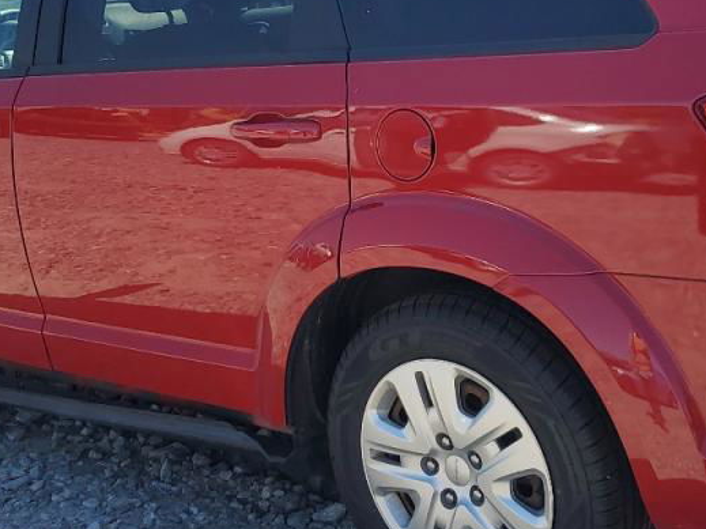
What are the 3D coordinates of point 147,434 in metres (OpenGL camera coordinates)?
(-0.66, -0.55, -4.25)

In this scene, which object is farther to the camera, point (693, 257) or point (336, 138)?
point (336, 138)

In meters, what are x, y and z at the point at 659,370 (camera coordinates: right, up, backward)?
(0.65, -0.23, -2.76)

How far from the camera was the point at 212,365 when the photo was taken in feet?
12.1

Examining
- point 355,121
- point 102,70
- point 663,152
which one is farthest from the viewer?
point 102,70

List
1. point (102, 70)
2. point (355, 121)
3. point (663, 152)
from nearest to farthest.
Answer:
point (663, 152)
point (355, 121)
point (102, 70)

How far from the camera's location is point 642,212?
107 inches

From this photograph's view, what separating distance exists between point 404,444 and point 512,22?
41.9 inches

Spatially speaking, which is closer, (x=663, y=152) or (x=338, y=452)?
(x=663, y=152)

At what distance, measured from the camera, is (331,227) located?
322 centimetres

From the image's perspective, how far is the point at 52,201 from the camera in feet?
12.9

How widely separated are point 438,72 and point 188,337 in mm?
1184

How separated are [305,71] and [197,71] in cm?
39

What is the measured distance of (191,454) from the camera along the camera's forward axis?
176 inches

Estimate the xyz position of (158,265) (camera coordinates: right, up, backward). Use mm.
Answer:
(-551, -3, -3711)

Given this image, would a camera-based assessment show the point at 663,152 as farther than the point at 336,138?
No

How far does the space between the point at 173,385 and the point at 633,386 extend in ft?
5.04

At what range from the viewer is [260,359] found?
3.55 metres

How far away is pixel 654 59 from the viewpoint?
2690 mm

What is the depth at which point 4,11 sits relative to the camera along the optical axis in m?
4.12

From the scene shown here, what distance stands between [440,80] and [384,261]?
45 cm

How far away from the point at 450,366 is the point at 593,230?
0.52 metres

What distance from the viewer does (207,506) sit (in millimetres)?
4102
